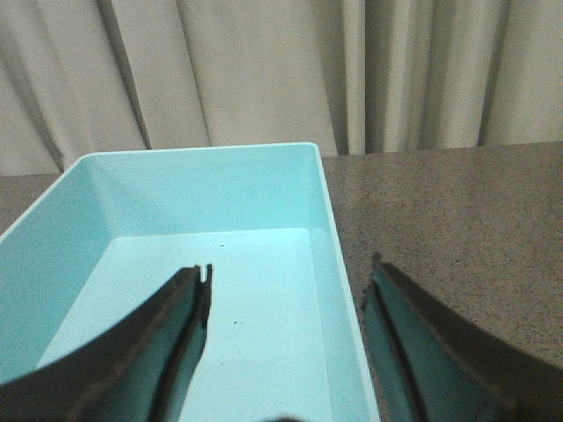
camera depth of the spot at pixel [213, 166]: 44.5 cm
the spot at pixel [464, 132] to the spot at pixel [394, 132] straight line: 10.4 cm
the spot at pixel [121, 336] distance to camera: 8.0 cm
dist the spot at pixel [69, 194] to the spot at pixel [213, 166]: 13.6 cm
